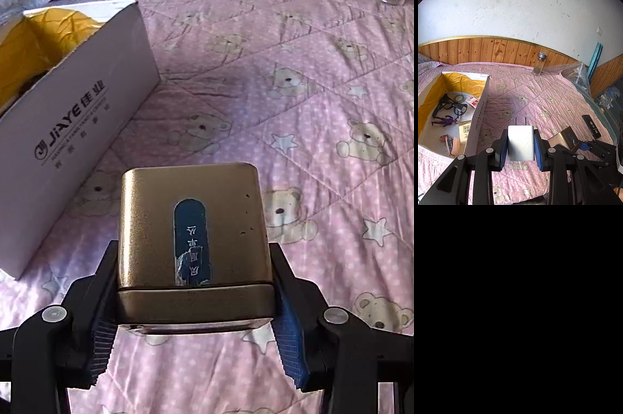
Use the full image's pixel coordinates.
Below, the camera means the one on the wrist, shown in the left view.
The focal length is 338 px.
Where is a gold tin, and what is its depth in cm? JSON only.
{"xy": [192, 232], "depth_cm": 9.8}
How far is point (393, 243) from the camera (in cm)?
23.8
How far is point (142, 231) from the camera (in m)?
0.10
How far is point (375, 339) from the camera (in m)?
0.06
